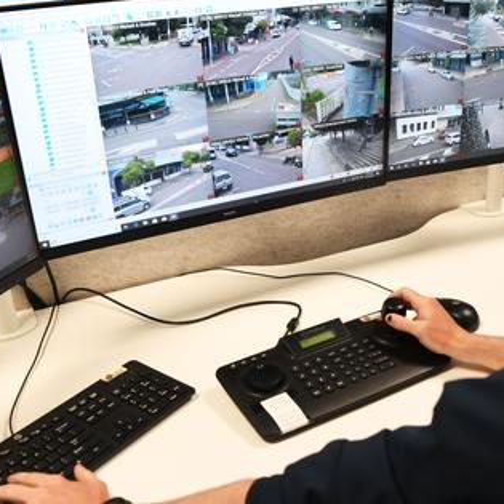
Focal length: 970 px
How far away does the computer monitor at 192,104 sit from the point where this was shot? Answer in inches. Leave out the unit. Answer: 57.1
